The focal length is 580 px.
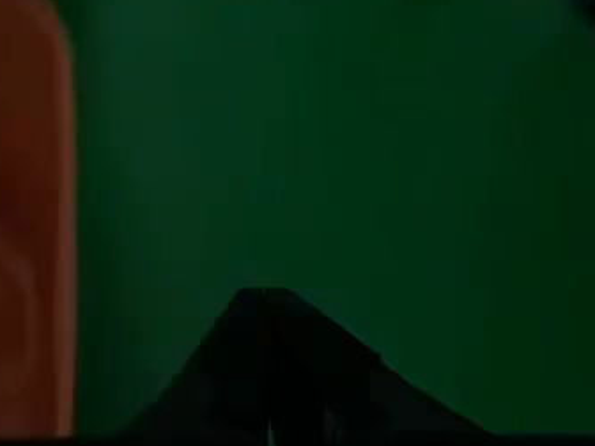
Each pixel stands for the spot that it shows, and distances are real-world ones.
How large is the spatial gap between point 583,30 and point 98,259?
1.171 feet

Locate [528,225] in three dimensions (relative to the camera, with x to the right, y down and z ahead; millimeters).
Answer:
(114, 1, 309)

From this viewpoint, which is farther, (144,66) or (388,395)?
(144,66)

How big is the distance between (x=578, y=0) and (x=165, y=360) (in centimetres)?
38.8

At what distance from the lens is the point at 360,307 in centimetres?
26.0

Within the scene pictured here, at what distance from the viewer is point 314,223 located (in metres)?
0.279

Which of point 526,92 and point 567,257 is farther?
point 526,92

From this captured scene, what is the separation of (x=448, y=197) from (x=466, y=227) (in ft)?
0.061

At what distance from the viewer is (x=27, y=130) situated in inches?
7.34

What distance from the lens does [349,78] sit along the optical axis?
342 millimetres

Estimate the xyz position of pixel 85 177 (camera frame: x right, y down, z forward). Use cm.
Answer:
(-10.1, -2.2, 26.2)

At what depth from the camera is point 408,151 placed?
1.049 ft

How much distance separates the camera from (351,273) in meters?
0.268

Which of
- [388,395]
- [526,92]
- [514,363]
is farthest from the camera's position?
[526,92]

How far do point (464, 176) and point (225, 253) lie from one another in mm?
139

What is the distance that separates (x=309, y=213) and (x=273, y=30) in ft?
0.440

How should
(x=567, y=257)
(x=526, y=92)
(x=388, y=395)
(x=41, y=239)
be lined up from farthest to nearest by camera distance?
(x=526, y=92) → (x=567, y=257) → (x=41, y=239) → (x=388, y=395)

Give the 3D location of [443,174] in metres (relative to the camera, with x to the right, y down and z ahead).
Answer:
(0.075, -0.026, 0.316)

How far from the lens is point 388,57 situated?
1.184 ft

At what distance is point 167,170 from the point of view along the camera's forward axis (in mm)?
276

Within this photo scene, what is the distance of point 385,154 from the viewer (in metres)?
0.314

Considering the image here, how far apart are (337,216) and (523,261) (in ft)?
0.300

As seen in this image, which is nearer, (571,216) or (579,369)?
(579,369)
